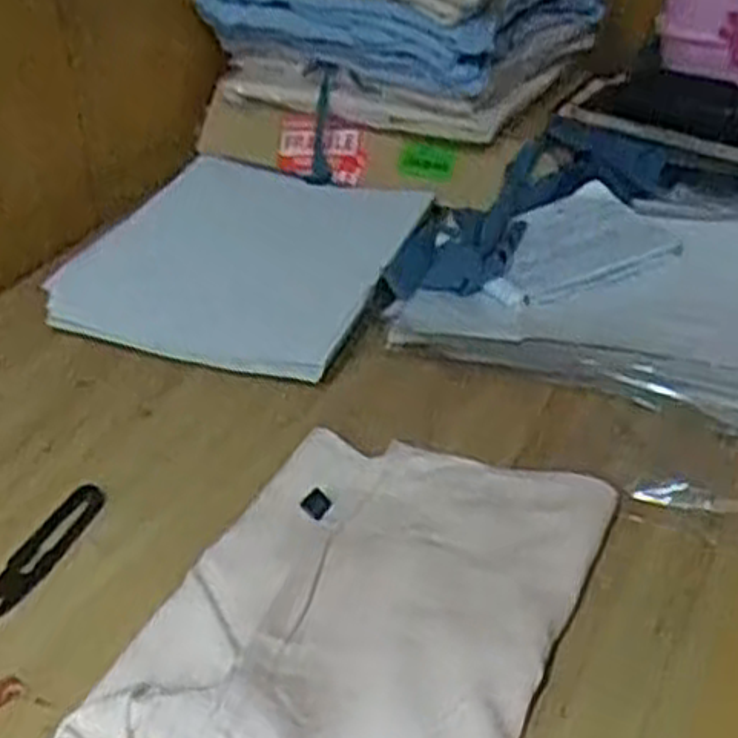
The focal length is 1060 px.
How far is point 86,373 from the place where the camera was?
0.720m

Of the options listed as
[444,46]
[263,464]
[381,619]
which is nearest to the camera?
[381,619]

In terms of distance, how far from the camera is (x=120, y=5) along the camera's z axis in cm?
91.0

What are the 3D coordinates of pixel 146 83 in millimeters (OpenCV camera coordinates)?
(-195, -250, 943)

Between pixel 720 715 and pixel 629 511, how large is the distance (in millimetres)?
138

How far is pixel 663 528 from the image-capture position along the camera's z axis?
0.587 m

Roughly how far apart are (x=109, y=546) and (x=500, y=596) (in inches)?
8.71

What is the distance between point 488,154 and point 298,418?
308 mm

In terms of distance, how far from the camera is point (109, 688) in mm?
477

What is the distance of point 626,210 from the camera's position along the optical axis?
2.756 feet

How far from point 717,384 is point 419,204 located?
0.305 meters

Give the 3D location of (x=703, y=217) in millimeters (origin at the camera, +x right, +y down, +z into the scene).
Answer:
(261, -118, 822)

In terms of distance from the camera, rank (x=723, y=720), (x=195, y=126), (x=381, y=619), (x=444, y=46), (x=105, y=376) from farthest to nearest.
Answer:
(x=195, y=126) → (x=444, y=46) → (x=105, y=376) → (x=381, y=619) → (x=723, y=720)

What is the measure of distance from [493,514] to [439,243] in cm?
27.9

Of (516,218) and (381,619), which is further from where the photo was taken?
(516,218)

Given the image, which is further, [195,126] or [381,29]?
[195,126]

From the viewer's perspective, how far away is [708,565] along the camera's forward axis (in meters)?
0.570

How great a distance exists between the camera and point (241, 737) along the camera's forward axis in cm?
45.6

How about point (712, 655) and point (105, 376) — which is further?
point (105, 376)

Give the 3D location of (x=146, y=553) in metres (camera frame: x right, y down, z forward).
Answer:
(-0.124, 0.103, 0.590)

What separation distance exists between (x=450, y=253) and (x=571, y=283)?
0.092 m

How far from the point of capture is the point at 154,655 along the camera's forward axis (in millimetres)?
502

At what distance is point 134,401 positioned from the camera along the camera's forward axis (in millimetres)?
703
